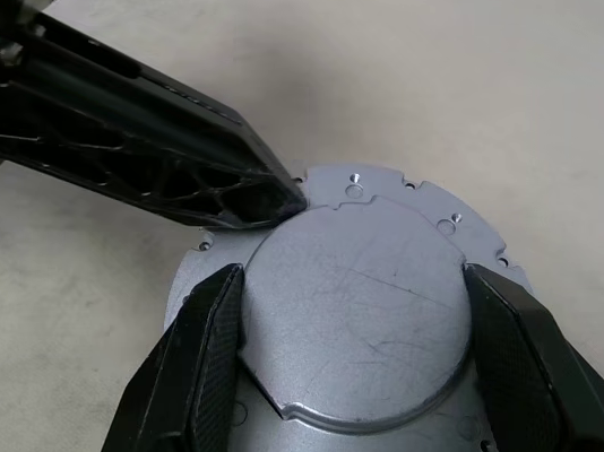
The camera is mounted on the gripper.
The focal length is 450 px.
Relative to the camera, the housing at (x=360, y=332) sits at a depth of ninety-five millimetres.
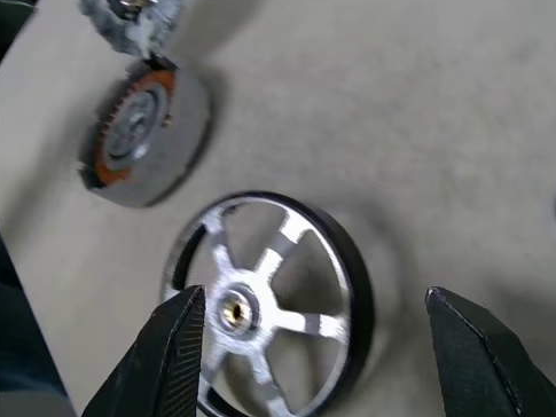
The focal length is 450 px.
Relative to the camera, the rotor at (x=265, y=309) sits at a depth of one hundred forty-four millimetres.
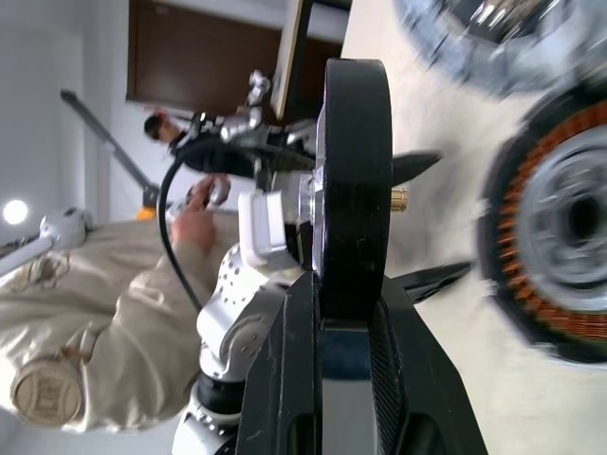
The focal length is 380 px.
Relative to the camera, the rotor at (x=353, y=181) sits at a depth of seventy-three millimetres.
